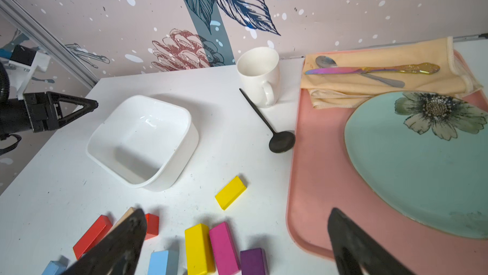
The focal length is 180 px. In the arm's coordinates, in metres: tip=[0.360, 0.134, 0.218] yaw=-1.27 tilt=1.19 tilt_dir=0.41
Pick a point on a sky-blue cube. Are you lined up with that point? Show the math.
Sky-blue cube: at (163, 262)
Going straight down, the gripper lands at: (276, 258)
Error right in the image ≈ -0.158 m
Error up in the image ≈ -0.006 m
Image right, in the arm's axes = (cos(yaw), sin(yaw)) = (cos(-1.27), sin(-1.27)) = (0.296, -0.955)
Image up, in the arm's axes = (-sin(yaw), cos(yaw)) = (0.955, 0.296)
Move = error right * image right + error up * image up = -0.158 * (0.296, -0.955) + (-0.006) * (0.955, 0.296) = (-0.052, 0.149) m
New position = tip + move = (0.360, 0.134) + (-0.052, 0.149) = (0.308, 0.283) m
Distance to move = sqrt((-0.052)^2 + 0.149^2) = 0.158 m
Lined up (within 0.02 m)? 0.158 >= 0.02, so no
